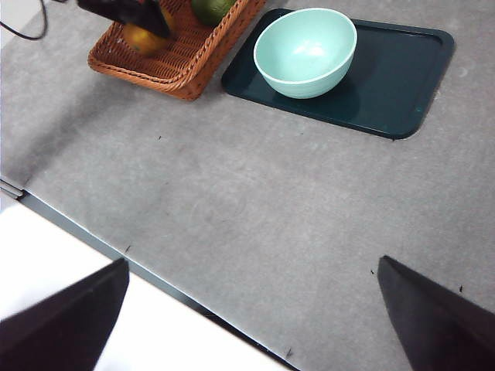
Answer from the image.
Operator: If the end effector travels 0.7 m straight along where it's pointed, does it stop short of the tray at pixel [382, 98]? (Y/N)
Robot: N
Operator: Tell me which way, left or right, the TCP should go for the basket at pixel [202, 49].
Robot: Left, I think.
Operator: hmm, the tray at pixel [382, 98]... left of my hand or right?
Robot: That's right.
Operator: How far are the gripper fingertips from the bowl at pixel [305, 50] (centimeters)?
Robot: Around 40.1 cm to the bowl at pixel [305, 50].
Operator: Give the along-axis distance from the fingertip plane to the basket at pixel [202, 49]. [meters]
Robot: That'd be 0.374 m.
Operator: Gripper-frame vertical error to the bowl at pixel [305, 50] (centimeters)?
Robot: It's 7.0 cm up.
